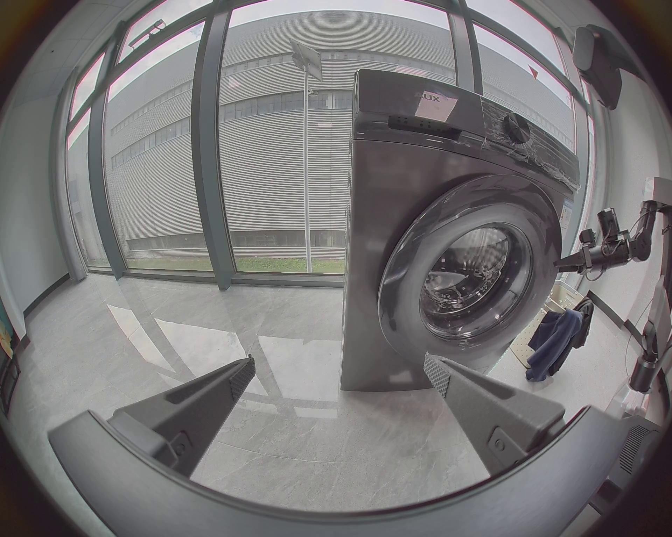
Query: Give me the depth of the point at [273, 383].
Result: 58.4cm from the camera.
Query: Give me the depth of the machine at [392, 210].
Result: 28.4cm from the camera.
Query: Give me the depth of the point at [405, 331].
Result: 36.6cm from the camera.
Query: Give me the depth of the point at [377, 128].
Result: 22.4cm from the camera.
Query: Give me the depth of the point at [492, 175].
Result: 23.2cm from the camera.
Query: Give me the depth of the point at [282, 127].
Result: 80.6cm from the camera.
